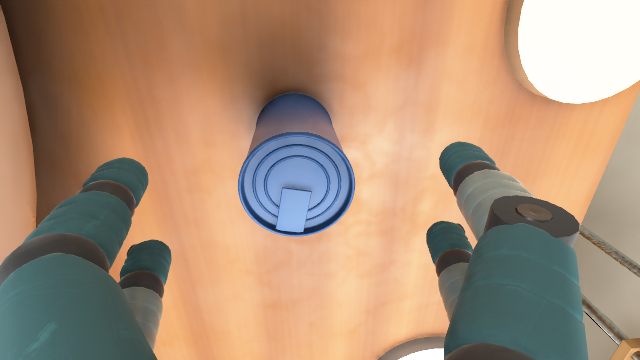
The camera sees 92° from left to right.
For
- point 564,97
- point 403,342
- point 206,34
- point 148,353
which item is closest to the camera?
point 148,353

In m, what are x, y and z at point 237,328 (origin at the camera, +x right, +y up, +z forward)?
(-0.081, -0.145, 0.303)

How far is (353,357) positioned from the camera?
0.34 m

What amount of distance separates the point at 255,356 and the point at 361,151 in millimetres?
247

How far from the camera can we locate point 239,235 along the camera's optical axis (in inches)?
9.99

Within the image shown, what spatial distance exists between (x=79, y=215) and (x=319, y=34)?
0.533 ft

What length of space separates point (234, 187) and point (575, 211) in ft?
0.96

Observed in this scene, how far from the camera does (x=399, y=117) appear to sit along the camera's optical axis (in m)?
0.22

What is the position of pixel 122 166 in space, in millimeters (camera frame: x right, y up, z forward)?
(-67, 5, 105)

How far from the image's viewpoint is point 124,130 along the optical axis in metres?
0.21

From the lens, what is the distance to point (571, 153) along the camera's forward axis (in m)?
0.25

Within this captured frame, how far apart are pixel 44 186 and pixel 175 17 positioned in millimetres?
154

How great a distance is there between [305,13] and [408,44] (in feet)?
0.22

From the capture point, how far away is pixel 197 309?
0.29 meters

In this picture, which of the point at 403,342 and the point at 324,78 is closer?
the point at 324,78

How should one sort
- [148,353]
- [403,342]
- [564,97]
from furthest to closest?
[403,342] → [564,97] → [148,353]

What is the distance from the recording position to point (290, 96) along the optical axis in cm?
19.9

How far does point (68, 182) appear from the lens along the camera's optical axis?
0.22 m

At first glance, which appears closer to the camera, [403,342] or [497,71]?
[497,71]

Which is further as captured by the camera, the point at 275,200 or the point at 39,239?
the point at 275,200

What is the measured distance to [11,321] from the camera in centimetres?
4.9

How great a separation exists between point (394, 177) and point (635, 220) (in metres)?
1.31

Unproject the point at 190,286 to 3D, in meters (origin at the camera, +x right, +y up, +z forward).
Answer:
(-0.114, -0.094, 0.274)
